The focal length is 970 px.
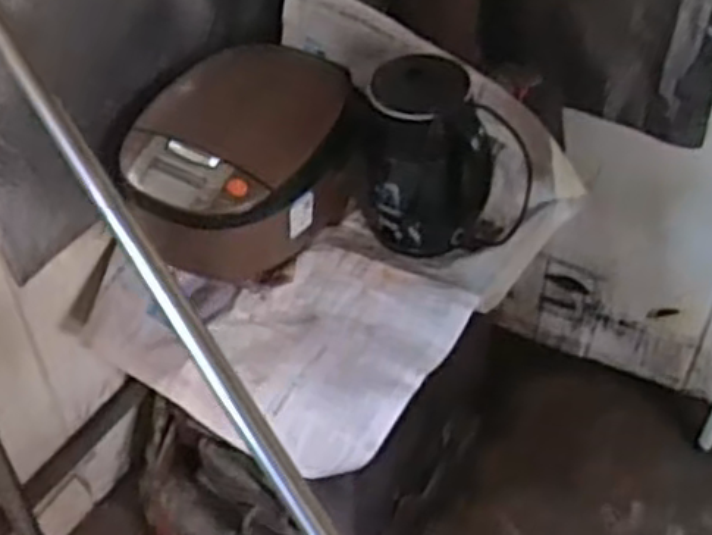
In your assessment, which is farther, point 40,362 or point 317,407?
point 40,362

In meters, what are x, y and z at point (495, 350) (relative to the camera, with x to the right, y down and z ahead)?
(0.314, 0.187, 2.196)

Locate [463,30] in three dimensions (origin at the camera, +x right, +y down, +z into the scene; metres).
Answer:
(0.162, -0.358, 1.469)

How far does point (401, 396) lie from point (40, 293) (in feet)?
1.848

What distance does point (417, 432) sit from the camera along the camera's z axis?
1661 millimetres

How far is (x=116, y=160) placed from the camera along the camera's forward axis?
4.295 feet

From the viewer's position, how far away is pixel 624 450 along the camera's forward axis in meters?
1.958

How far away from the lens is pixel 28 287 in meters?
1.389

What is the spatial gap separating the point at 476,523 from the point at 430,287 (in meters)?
0.667

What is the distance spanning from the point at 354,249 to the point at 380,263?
0.055m

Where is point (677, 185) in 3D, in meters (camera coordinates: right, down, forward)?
(0.560, -0.142, 1.705)

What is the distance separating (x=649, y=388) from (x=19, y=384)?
1282mm

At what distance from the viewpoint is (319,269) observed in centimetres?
138.5

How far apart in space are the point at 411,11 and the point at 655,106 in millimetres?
435

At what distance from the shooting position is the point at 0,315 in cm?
135.7

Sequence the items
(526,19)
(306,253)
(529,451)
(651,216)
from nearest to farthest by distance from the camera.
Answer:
(306,253) < (526,19) < (651,216) < (529,451)

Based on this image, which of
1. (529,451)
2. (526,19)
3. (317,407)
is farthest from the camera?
(529,451)

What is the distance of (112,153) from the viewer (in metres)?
1.320

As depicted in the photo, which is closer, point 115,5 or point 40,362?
point 115,5

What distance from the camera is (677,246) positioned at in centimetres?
178.2

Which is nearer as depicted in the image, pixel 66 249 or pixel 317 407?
pixel 317 407

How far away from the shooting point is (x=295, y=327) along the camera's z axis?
1331mm

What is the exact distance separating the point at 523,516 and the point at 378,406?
2.664 ft
